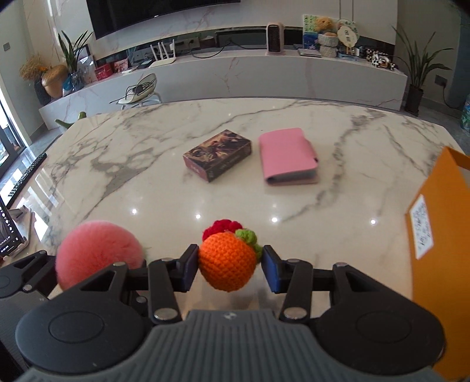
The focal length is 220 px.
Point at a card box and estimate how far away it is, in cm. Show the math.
Location: (217, 156)
Edges: (192, 171), (244, 137)
Span in the image = sqrt((244 - 192)^2 + (171 - 137)^2) = 62 px
Physical span: about 9.1 cm
Distance from the camera = focal length * physical span / span in the image = 220 * 9.1 / 62 = 32.3 cm
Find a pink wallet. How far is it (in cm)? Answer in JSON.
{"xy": [287, 156], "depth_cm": 28.9}
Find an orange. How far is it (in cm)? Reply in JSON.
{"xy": [228, 261], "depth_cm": 11.6}
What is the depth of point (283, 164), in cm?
28.1
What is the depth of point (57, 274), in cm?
12.6
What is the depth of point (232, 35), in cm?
130.1
